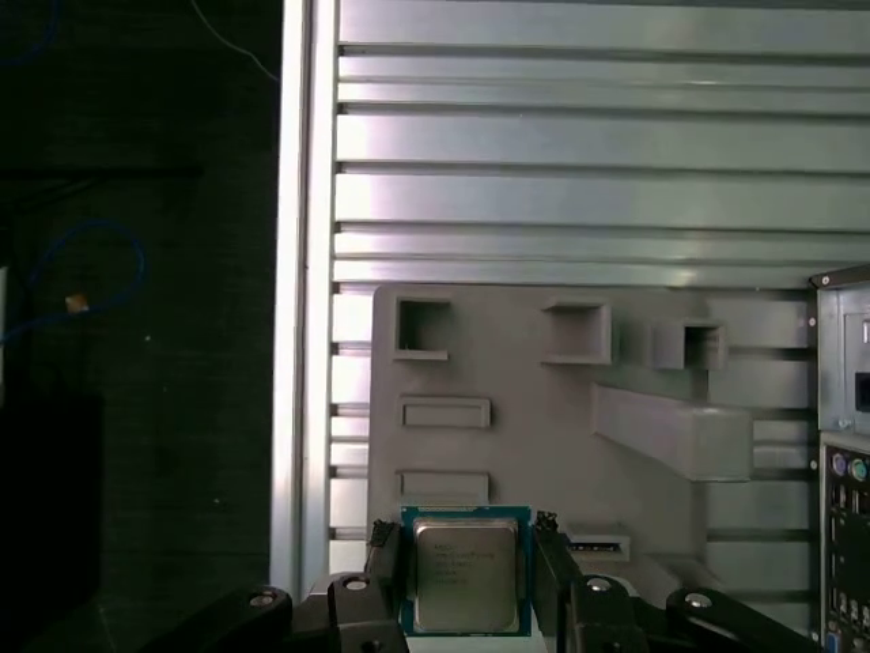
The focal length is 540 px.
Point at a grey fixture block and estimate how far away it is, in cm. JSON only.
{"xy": [702, 441], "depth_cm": 20.6}
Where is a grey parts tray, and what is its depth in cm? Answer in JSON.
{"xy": [491, 374], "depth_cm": 34.5}
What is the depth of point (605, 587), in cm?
11.0
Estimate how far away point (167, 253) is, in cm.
119.2
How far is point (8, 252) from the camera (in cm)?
117.4
